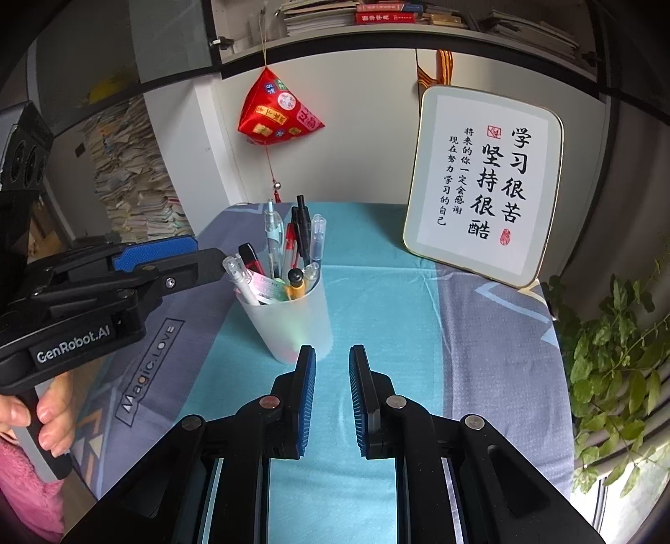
Range to pixel (x=291, y=378) in centimetres? Answer: 9.6 centimetres
Which is the closer of the two, pixel (x=401, y=320) or pixel (x=308, y=98)? Answer: pixel (x=401, y=320)
Where along the depth axis is pixel (x=363, y=163), counting from the camera in centimetres? Answer: 59.8 centimetres
depth from camera for pixel (x=157, y=415)
I need it in centimetres. Answer: 20.9 centimetres
What's the as-the-crow-flies distance from pixel (x=289, y=88) to pixel (x=363, y=163) in centimetres? Answer: 27.4 centimetres
Which one's nearer, pixel (x=289, y=88) or pixel (x=449, y=174)? Answer: pixel (x=449, y=174)
How far from pixel (x=308, y=98) is pixel (x=291, y=378) in centimetres? Answer: 63.1 centimetres
So how far is pixel (x=401, y=320) from pixel (x=449, y=174) in centimetres? Answer: 19.2 centimetres
